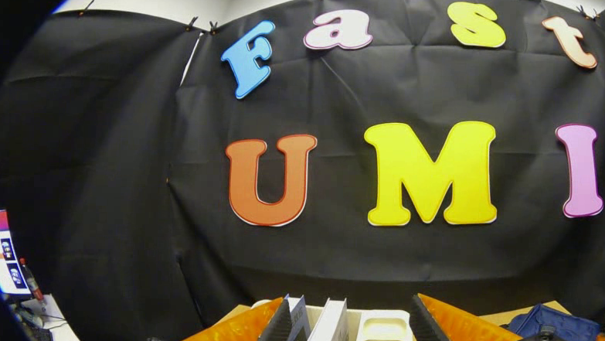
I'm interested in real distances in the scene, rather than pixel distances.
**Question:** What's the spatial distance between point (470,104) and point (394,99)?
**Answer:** 23.6 centimetres.

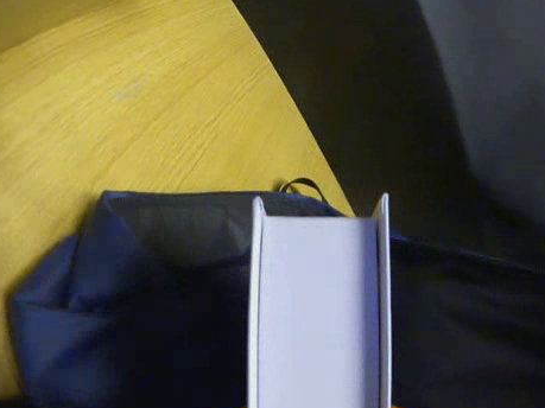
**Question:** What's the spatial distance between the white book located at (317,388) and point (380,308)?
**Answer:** 3.3 centimetres.

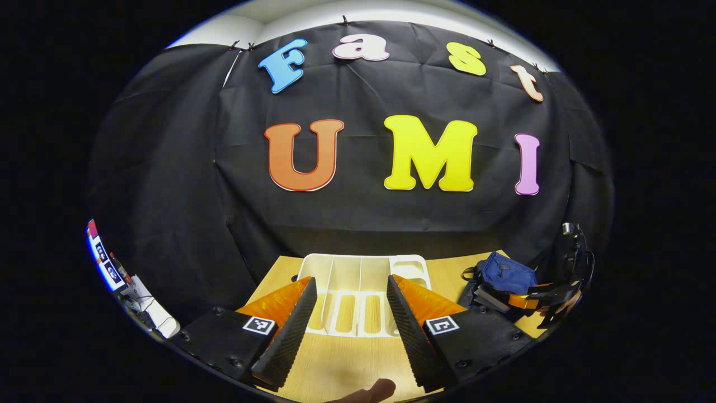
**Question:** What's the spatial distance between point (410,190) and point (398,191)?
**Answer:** 4.5 centimetres.

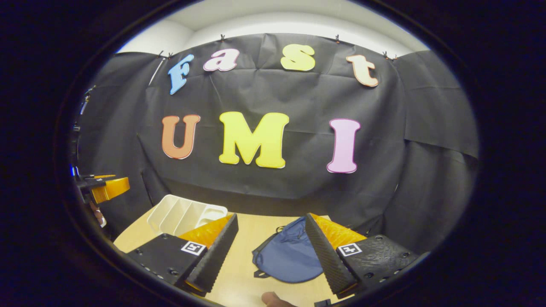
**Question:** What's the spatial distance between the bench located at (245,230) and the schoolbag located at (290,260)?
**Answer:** 31.4 centimetres.

